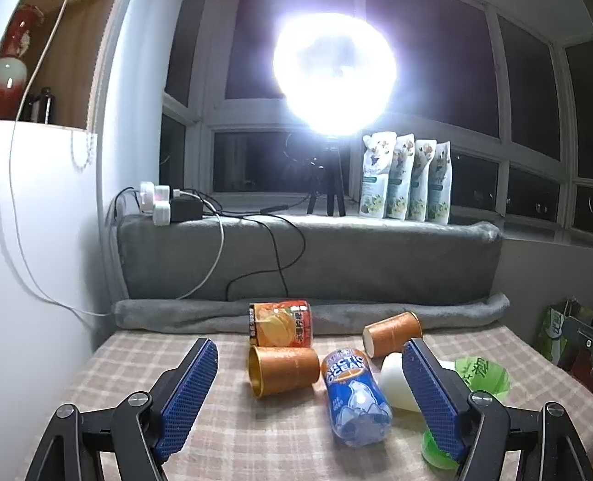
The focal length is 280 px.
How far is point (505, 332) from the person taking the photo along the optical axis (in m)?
0.446

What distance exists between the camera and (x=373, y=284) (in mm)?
519

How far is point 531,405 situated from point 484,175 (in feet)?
4.473

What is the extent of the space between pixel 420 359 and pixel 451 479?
9.18 inches

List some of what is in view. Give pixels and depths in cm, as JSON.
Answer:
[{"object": "orange-labelled bottle", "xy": [280, 323], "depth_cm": 39.7}, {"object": "blue bottle", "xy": [356, 396], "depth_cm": 24.6}]

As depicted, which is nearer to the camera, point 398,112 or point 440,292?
point 440,292

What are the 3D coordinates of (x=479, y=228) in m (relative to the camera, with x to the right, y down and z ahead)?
(0.404, -0.036, 0.535)

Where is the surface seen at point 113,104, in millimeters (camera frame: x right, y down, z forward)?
(-390, -299, 460)

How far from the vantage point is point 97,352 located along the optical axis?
0.367 meters

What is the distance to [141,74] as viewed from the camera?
547mm

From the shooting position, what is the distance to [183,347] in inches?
16.45

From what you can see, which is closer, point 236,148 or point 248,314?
point 248,314

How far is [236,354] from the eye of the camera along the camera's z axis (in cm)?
41.1

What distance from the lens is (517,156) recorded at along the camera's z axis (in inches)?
47.18

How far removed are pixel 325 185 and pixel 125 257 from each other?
426 millimetres

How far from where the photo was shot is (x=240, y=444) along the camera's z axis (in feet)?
0.792

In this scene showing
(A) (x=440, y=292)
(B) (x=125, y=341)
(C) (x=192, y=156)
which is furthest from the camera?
(C) (x=192, y=156)

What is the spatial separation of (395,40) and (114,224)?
1.433 m
